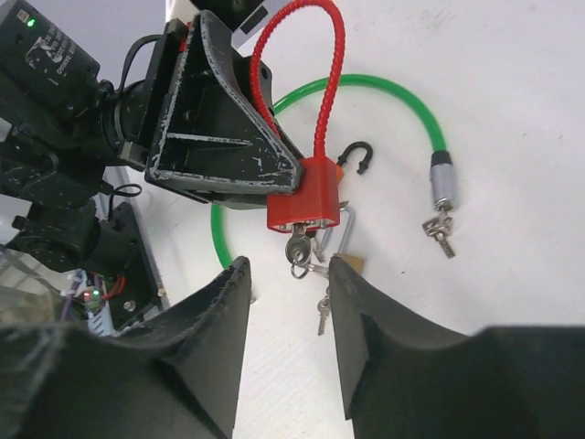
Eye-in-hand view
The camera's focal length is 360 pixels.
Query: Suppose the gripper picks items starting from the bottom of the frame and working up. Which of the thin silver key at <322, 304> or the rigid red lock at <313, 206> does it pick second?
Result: the rigid red lock
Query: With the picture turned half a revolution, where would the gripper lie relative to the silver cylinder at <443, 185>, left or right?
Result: right
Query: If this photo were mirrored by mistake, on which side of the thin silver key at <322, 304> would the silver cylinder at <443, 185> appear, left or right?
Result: left
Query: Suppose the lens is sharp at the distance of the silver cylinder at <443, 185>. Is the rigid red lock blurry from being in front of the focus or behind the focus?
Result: in front of the focus
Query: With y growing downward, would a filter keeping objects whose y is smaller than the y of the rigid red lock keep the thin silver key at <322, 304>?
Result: no
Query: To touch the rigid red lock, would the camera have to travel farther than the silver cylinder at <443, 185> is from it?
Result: no
